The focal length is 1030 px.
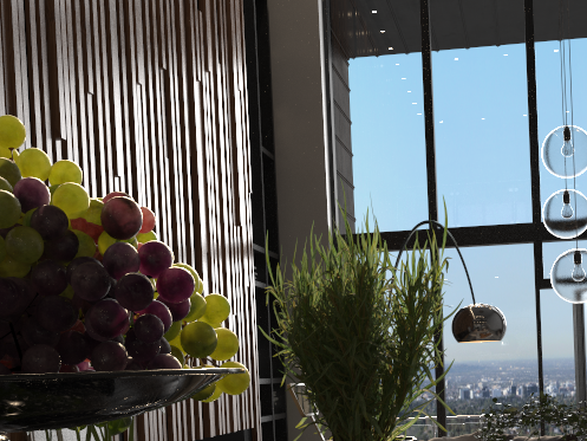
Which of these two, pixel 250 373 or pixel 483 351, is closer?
pixel 250 373

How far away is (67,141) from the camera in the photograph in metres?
4.50

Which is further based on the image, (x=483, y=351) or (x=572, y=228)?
(x=483, y=351)

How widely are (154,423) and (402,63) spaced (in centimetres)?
480

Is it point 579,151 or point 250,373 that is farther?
point 250,373

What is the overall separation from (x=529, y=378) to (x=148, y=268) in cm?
814

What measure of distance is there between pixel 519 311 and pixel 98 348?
26.7ft

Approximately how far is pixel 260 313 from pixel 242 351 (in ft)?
4.62

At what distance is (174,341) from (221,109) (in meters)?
6.13

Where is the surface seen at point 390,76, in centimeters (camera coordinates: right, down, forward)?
(83, -119, 903)

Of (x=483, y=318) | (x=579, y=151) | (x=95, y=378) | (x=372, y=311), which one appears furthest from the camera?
(x=483, y=318)

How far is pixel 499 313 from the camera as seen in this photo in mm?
5834

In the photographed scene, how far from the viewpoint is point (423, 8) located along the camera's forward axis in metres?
8.93

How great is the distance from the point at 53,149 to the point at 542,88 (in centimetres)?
533

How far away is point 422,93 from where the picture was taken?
29.4ft

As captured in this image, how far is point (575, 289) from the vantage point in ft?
14.4

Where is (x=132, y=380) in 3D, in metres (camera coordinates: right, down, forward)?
(-0.09, 0.09, 0.57)

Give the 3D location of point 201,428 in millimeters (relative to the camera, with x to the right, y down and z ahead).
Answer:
(-525, 1167, 5799)

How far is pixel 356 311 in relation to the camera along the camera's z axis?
2.97 ft

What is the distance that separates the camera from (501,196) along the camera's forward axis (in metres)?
8.68

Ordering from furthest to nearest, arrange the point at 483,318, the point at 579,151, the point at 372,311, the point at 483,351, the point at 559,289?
the point at 483,351, the point at 483,318, the point at 579,151, the point at 559,289, the point at 372,311

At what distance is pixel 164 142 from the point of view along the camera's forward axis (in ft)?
18.8

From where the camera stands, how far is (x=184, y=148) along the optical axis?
6.02 meters
